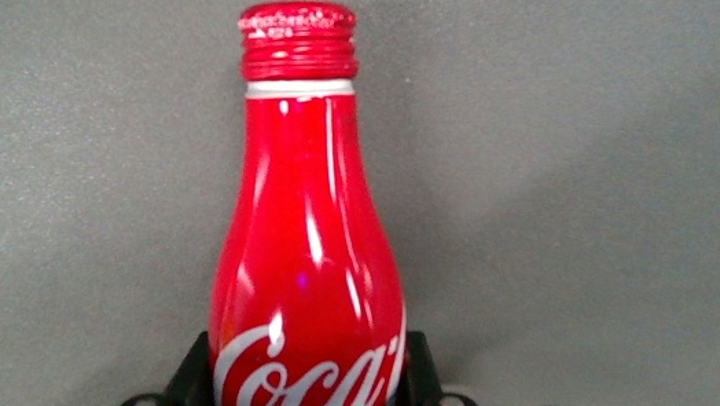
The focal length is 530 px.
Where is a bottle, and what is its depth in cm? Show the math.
Pixel: (307, 332)
Edge pixels: (221, 253), (390, 253)
Apparent size = 390 - 221 = 169 px
Real size: about 4.0 cm
Distance from the camera = focal length * real size / apparent size = 530 * 4.0 / 169 = 12.5 cm
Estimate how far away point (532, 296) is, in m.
0.165
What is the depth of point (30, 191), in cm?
15.9
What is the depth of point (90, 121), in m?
0.156
